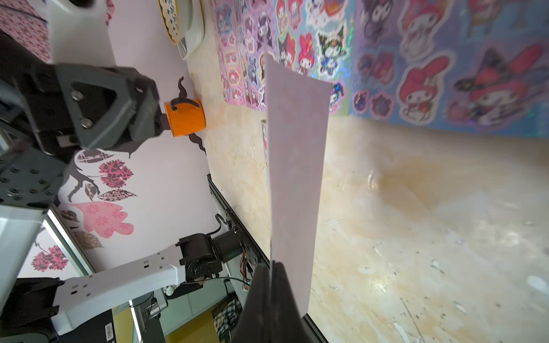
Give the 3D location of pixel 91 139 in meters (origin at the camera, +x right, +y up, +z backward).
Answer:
(-0.149, 0.020, -0.163)

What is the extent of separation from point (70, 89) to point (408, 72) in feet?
0.791

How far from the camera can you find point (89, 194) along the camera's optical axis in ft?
1.867

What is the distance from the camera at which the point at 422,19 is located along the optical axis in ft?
0.292

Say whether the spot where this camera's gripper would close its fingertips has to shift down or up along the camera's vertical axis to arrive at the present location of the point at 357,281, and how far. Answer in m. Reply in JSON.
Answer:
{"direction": "down", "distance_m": 0.051}

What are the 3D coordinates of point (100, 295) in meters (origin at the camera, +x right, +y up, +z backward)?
(-0.283, -0.207, -0.326)

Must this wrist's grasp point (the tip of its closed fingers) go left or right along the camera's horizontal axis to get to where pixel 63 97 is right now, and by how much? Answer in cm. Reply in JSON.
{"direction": "left", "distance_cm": 17.4}

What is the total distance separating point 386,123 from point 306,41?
0.280 ft

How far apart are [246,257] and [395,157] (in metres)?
0.445

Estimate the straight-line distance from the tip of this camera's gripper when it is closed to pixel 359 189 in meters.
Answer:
0.096

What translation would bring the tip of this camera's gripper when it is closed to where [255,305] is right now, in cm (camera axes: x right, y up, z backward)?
(-0.5, 0.4, 2.6)

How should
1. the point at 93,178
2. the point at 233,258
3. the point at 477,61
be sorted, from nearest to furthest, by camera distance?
the point at 477,61
the point at 233,258
the point at 93,178

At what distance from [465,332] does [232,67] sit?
32.4 cm

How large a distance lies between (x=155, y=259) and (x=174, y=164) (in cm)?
34.1

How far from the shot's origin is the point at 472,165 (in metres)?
0.091

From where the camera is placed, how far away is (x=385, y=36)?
0.345ft

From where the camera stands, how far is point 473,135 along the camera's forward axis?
0.287ft

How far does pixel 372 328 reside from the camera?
18.0cm

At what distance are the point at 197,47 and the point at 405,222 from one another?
1.528 feet

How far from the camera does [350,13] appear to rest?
0.389 ft

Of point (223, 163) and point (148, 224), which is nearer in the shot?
point (223, 163)

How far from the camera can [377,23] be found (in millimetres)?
107

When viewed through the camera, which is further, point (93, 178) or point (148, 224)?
point (148, 224)

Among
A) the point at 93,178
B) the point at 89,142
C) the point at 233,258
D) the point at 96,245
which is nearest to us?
the point at 89,142

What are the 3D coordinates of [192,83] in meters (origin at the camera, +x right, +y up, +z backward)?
(-0.208, 0.212, -0.536)

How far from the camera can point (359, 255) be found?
169 millimetres

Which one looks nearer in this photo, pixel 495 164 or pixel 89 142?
pixel 495 164
